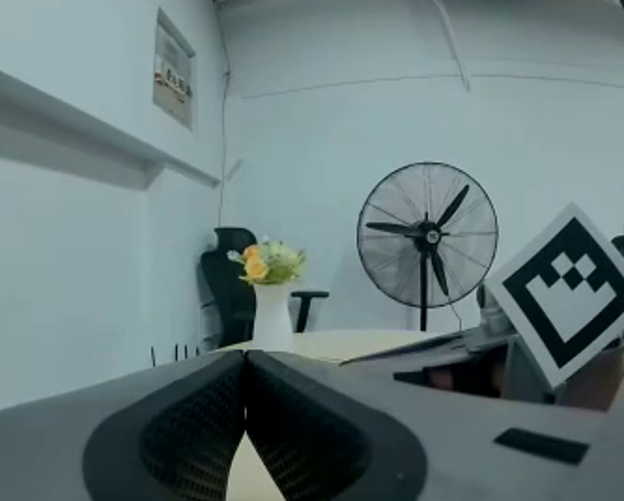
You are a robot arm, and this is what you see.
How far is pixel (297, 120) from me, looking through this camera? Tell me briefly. About 1.92m.
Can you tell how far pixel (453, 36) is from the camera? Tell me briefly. Around 1.90m.
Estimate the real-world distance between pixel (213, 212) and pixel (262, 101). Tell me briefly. Roughly 0.92m.
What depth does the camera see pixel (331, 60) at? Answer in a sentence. It's about 1.89m away.
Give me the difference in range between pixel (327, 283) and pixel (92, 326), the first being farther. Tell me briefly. Around 1.14m, I think.
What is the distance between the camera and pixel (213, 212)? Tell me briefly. Somewhere near 1.98m.
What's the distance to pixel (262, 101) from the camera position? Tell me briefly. Looks like 1.90m.
